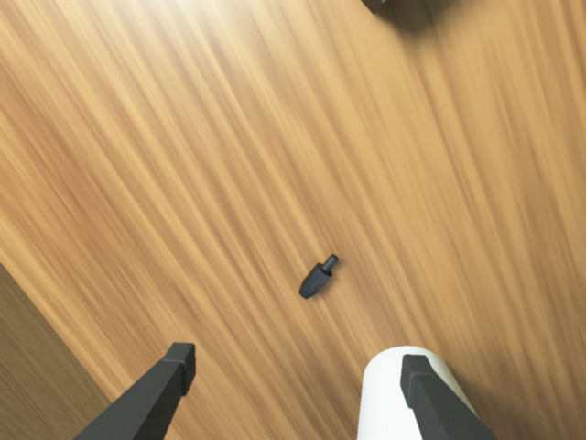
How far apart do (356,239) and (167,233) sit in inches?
4.57

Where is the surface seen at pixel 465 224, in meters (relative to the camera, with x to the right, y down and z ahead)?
(0.098, 0.002, 0.226)

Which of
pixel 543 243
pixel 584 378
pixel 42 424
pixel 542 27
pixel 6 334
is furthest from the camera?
pixel 42 424

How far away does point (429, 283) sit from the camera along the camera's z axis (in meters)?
0.241

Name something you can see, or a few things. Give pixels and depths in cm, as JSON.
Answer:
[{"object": "plug", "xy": [317, 278], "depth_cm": 23.4}, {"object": "cup", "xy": [388, 400], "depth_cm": 21.6}]

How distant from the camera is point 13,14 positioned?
208mm

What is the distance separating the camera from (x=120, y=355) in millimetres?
284

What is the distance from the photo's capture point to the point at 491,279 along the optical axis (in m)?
0.236

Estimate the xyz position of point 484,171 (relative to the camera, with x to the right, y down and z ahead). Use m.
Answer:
(0.104, -0.026, 0.214)

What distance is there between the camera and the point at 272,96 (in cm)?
21.0

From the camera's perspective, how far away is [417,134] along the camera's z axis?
211mm

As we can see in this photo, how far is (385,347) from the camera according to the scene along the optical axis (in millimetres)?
261

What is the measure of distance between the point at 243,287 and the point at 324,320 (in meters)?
0.057

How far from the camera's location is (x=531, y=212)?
8.65 inches

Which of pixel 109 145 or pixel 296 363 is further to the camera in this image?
pixel 296 363

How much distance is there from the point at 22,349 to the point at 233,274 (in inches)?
66.08

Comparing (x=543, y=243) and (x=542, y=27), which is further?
(x=543, y=243)

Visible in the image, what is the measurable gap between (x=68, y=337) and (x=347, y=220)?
0.216 metres
